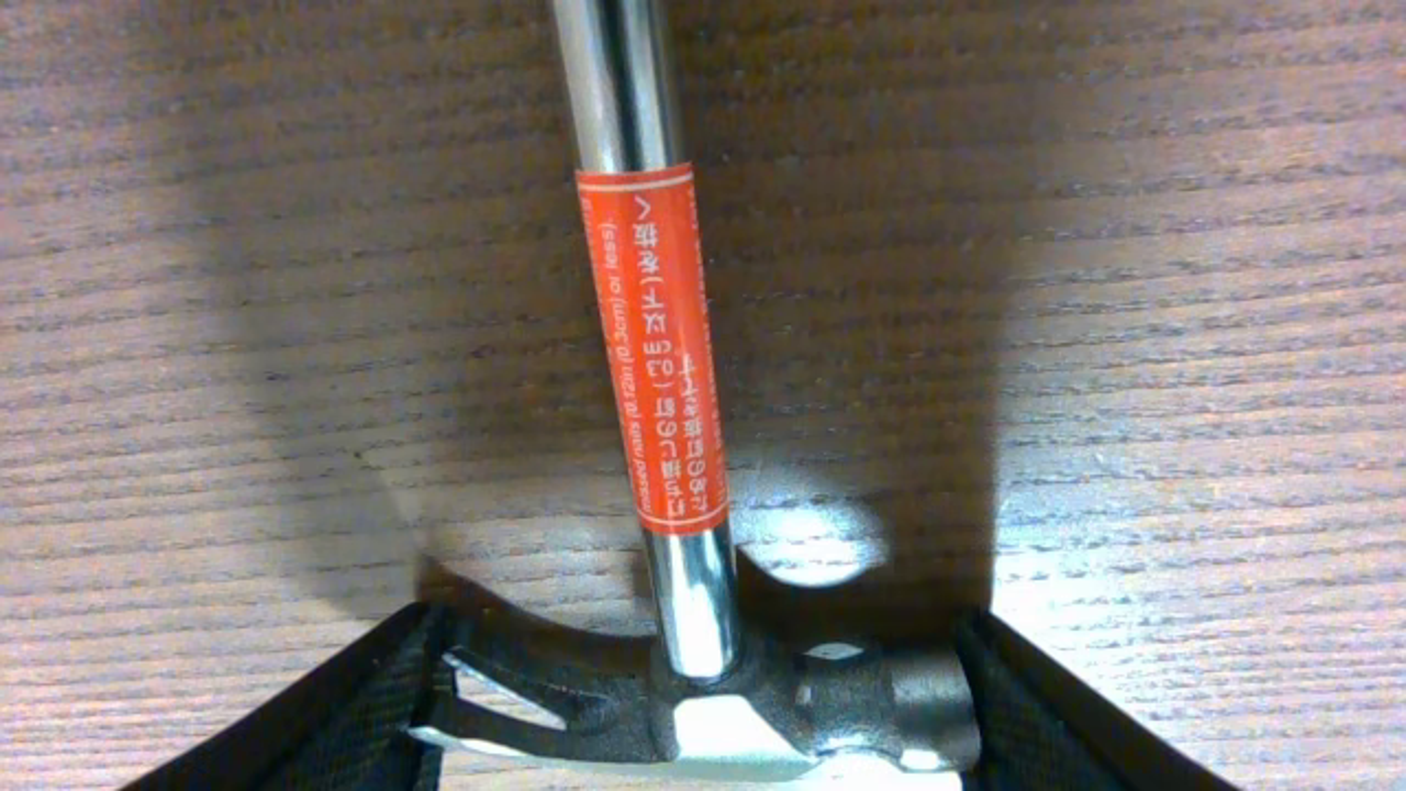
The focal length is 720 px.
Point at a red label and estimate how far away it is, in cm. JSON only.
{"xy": [638, 205], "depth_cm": 6.4}
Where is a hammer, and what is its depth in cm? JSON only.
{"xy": [710, 704], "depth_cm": 8.3}
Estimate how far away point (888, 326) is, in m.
0.075
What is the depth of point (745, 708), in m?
0.083
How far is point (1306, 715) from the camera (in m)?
0.100
